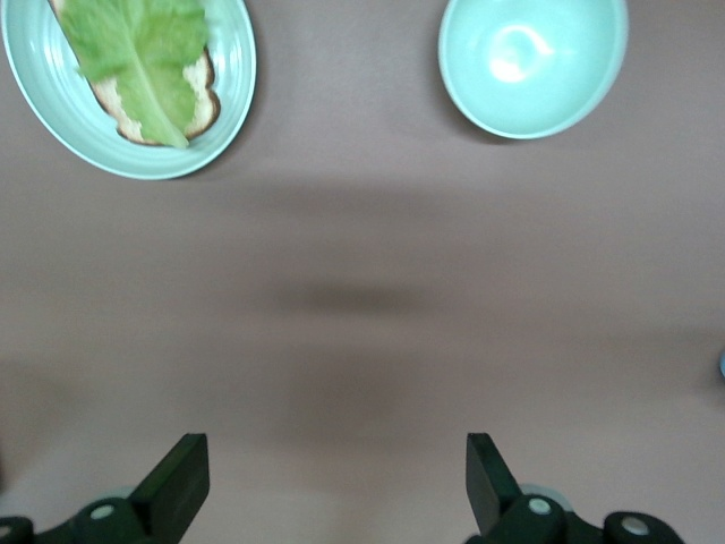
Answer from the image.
(1) does the point at column 57, row 445 sit further than 9.3 inches away from the lens
Return a boolean.
Solution: True
(2) Which one is more distant from the lens: the point at column 252, row 84 or the point at column 309, row 281?
Solution: The point at column 309, row 281.
(3) The point at column 254, row 321 or the point at column 142, row 158: which one is nearer the camera?
Solution: The point at column 142, row 158.
(4) dist the point at column 417, row 171 to the point at column 433, row 62? I need it in inches.
Solution: Approx. 3.7 inches.
